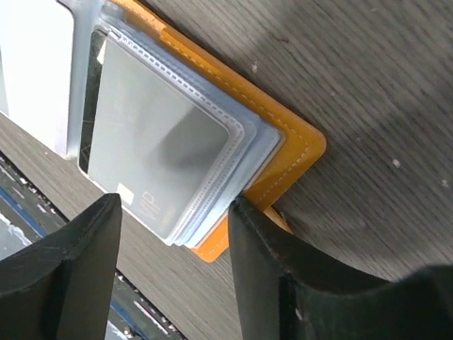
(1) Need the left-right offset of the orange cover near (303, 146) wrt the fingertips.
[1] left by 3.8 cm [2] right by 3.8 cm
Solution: 2
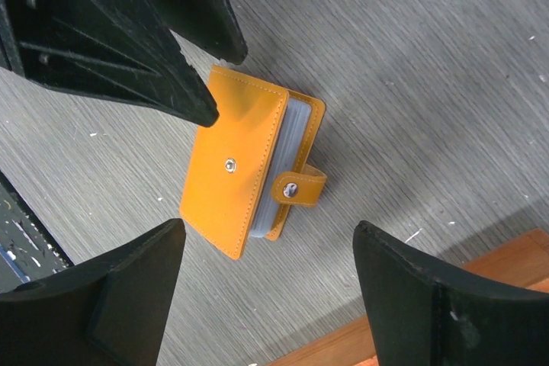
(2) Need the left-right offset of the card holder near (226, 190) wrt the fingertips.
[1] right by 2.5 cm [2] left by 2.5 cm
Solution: 2
